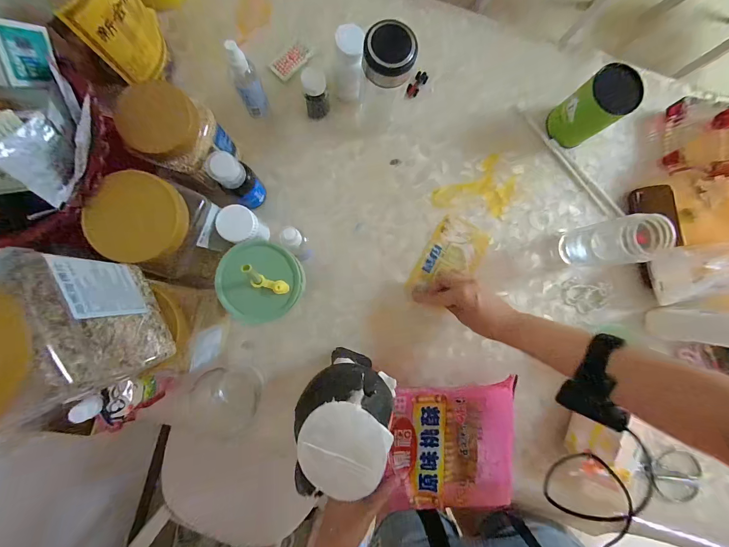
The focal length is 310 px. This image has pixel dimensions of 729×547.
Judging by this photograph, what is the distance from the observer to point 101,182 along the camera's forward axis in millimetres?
332

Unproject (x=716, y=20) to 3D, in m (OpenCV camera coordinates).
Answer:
(1.513, -1.085, 1.340)

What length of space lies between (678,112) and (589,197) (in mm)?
198

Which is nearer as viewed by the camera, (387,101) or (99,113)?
(99,113)

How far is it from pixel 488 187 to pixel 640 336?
0.36 m

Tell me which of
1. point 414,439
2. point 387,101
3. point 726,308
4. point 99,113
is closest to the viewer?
point 99,113

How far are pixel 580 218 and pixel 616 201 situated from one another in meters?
0.08

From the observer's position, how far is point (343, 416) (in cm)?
26.7

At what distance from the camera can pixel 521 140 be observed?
1.756 feet

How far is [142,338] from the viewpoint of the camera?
0.961 ft

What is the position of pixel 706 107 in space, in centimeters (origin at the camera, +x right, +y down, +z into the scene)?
(58.1, -28.1, 53.0)

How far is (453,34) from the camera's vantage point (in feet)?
1.77

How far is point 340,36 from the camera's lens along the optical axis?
0.41 metres

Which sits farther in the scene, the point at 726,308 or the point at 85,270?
the point at 726,308

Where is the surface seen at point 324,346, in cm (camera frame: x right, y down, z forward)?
(-6.5, 11.7, 50.6)

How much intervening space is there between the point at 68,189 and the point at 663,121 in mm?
867

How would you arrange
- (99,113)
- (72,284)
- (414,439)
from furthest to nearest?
(414,439)
(99,113)
(72,284)

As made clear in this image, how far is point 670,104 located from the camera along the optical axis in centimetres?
53.5

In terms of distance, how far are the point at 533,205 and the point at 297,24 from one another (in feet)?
1.67

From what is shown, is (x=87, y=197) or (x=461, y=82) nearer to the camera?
(x=87, y=197)

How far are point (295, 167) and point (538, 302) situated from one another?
0.47 m

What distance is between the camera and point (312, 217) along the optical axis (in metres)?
0.52

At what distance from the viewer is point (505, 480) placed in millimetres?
451
